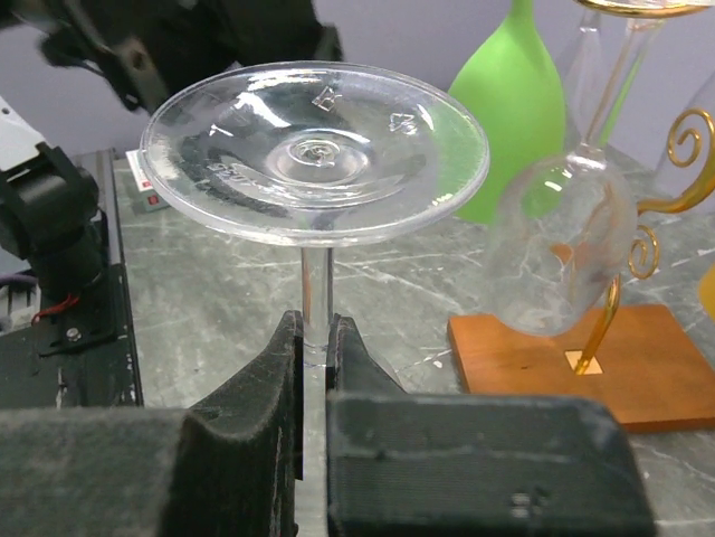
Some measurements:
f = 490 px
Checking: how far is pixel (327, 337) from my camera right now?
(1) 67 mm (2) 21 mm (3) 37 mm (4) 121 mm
4

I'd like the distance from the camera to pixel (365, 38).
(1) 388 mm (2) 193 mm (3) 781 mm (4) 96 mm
3

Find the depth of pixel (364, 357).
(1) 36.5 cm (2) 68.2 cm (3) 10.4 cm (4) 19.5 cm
3

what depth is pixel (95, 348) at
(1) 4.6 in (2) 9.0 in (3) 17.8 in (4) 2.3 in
3

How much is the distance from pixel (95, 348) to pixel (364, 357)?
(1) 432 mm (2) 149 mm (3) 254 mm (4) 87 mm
1

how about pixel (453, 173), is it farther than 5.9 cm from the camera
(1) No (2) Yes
2

